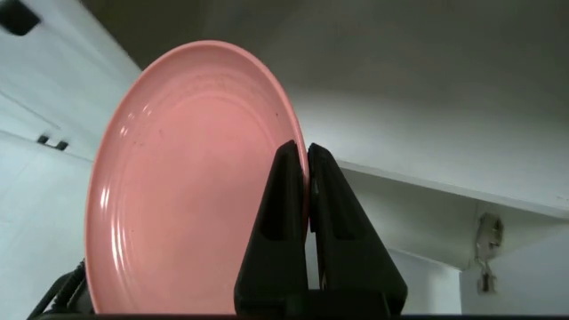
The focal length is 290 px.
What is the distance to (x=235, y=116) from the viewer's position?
0.488 feet

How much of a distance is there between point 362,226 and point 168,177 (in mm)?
130

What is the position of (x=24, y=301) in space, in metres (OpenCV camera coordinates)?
(-0.718, 0.391, 0.802)

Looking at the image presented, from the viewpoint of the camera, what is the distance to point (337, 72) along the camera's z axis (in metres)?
0.316

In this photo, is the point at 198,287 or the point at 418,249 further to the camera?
the point at 418,249

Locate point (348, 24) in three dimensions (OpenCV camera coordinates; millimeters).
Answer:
(78, -161, 339)

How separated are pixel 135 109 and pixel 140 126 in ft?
0.036

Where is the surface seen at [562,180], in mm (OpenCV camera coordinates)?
(210, 14, 216)

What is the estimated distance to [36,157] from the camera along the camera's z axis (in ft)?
3.284

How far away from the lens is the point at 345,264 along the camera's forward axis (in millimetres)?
73

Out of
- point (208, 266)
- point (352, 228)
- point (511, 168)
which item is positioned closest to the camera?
point (352, 228)

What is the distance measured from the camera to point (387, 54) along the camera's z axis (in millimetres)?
307

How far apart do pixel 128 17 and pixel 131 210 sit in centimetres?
43.9

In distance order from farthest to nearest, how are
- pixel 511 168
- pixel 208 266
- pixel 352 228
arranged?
pixel 511 168 > pixel 208 266 > pixel 352 228

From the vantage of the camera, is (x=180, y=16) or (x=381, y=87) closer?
(x=381, y=87)

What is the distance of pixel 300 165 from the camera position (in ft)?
0.352

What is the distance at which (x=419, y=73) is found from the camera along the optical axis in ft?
0.941

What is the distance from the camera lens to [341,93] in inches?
11.97

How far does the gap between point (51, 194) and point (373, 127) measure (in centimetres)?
105.8

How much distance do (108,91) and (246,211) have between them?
229 millimetres

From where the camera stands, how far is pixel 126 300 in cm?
17.3

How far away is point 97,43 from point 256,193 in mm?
191
